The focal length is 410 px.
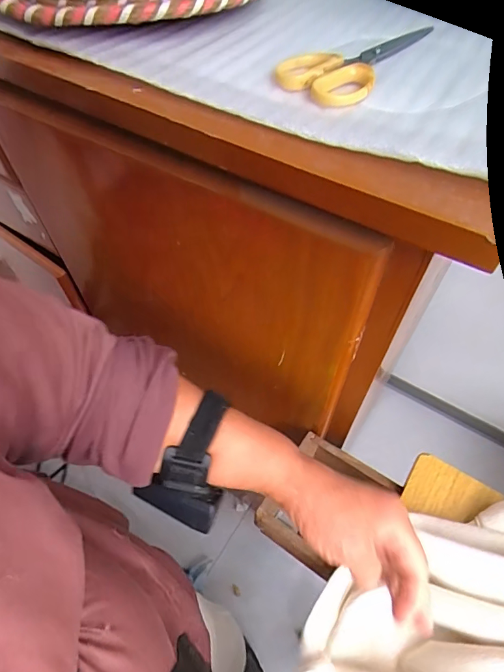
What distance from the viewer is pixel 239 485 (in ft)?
0.96

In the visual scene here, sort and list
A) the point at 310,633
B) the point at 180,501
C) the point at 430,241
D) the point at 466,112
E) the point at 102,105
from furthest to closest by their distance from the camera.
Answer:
the point at 310,633
the point at 180,501
the point at 102,105
the point at 466,112
the point at 430,241

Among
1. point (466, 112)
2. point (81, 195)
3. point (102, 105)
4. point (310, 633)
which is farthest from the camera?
point (81, 195)

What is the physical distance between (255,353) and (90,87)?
0.28 metres

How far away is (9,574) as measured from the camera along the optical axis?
141 millimetres

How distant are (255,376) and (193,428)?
21.3 centimetres

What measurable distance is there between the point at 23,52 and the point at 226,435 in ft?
1.08

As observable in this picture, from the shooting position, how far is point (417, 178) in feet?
0.71

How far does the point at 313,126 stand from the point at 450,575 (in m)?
0.36

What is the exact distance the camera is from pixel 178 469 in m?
0.29

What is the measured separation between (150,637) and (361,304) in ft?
0.78

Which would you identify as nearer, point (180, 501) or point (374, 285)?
point (374, 285)

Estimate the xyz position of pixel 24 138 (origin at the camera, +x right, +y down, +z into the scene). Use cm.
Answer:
(-22.3, -19.4, 40.4)

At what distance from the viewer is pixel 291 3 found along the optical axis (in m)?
0.36

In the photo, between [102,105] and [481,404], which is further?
[481,404]

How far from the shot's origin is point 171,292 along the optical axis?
464 millimetres

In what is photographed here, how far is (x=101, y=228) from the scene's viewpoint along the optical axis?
1.382 ft

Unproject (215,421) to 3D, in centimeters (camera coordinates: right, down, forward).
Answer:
(-2.6, 6.1, 29.3)

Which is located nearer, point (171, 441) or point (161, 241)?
point (171, 441)

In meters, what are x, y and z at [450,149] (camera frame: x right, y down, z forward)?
(0.101, -0.095, 0.211)

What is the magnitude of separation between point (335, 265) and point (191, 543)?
966 mm

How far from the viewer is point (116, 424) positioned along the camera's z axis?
26.6 centimetres

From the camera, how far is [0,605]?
0.14m
